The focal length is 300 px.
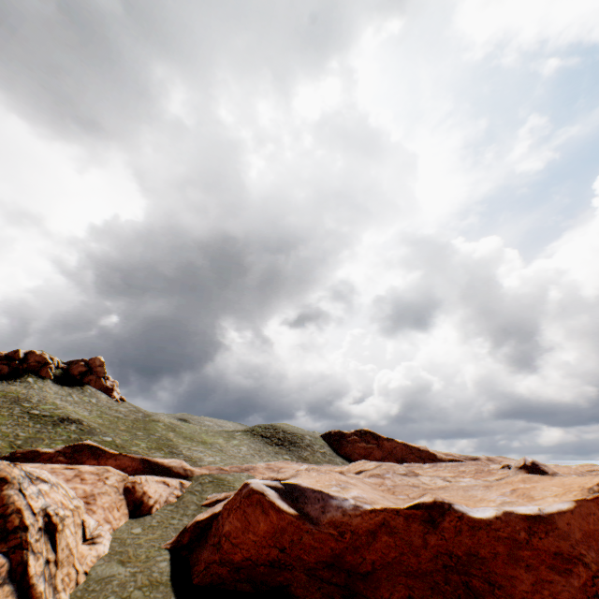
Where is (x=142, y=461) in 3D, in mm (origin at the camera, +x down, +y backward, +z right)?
(16537, -30500, -15965)

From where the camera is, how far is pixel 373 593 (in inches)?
632

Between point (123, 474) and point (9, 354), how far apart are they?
48294mm

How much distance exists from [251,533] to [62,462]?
23.8m

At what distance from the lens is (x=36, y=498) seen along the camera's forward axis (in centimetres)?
1534

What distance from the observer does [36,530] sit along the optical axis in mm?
14336

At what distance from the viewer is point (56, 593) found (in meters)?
14.4

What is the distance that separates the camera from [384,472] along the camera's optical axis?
84.9 feet

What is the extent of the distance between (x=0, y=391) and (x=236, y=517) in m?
50.7

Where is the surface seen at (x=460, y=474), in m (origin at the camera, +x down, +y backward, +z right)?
(22.27, -38.00, 20.37)

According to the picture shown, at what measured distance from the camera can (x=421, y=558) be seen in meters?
15.8

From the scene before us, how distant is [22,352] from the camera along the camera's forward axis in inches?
2208

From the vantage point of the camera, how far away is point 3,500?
1417 centimetres

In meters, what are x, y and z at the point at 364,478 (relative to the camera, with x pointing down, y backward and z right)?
(14.50, -24.23, 5.26)

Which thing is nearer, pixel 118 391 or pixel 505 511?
pixel 505 511

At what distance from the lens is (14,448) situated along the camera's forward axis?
32.1 meters

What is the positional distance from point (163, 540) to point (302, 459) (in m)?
33.3

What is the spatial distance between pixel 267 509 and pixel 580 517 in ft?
51.6

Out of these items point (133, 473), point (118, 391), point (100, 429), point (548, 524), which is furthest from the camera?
point (118, 391)

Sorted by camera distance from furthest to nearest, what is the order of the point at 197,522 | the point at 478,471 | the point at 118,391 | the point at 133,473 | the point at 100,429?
the point at 118,391 > the point at 100,429 > the point at 478,471 > the point at 133,473 > the point at 197,522

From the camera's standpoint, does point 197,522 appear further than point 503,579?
Yes

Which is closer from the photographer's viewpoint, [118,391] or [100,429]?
[100,429]

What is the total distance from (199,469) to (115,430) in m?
18.8
